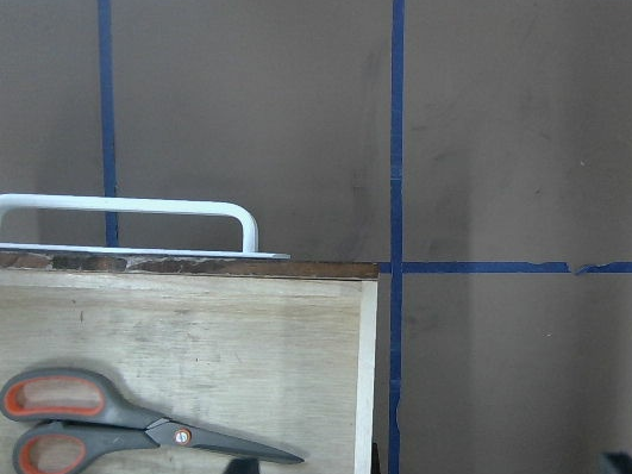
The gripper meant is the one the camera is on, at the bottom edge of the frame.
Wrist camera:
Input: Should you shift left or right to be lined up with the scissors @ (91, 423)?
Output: Left.
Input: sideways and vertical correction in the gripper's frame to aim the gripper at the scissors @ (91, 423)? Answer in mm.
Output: Left 206 mm; down 66 mm.
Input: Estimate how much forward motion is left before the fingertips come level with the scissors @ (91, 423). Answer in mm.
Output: 200 mm.
